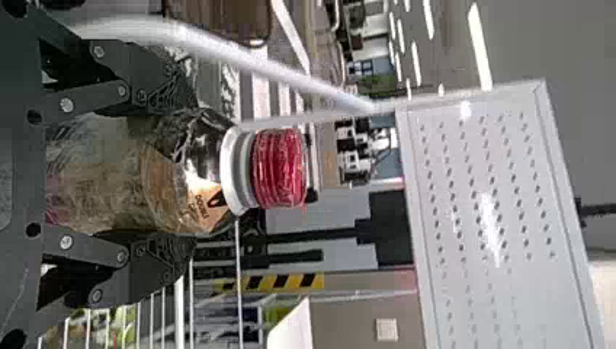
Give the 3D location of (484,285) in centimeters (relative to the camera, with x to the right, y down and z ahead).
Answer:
(21.4, 13.7, 37.9)

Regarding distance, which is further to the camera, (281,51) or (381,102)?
(281,51)

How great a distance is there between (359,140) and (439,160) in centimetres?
865.2

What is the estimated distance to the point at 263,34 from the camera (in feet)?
5.833

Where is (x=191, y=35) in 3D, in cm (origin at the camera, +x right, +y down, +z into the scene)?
(-9.5, -11.1, 25.3)

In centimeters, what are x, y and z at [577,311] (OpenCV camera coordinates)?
(30.8, 15.9, 35.7)

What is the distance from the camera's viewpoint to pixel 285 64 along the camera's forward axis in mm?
4894

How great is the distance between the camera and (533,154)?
390 millimetres

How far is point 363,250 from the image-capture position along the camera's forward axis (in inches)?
80.28

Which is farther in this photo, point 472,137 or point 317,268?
point 317,268

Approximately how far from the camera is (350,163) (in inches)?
348.73

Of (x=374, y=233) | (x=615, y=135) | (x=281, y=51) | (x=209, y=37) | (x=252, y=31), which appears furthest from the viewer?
(x=281, y=51)

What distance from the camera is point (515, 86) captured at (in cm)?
40.8

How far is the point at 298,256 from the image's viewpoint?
5.346ft

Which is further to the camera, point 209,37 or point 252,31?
point 252,31

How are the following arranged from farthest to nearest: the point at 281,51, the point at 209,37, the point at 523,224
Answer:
the point at 281,51 → the point at 523,224 → the point at 209,37

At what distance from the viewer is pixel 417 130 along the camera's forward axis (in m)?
0.424

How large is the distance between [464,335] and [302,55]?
6430 mm

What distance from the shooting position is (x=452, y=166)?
1.337ft

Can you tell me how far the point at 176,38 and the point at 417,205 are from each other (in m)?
0.330

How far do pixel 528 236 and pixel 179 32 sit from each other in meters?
0.433

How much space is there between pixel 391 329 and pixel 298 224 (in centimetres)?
86.5

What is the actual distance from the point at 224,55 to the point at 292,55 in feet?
18.143
